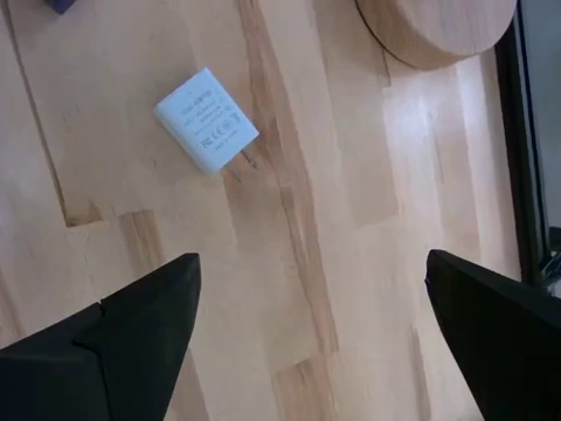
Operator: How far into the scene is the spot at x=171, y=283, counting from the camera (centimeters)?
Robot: Around 8.5 cm.
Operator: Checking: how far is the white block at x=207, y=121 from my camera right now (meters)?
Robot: The depth is 0.204 m.
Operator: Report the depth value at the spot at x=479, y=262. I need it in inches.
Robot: Looks like 13.3 in.
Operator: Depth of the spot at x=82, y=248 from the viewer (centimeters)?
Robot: Its depth is about 20.2 cm.
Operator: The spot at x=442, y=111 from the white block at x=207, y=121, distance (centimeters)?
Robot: 20.5 cm or so.
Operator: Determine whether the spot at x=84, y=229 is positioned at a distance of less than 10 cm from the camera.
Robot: No.
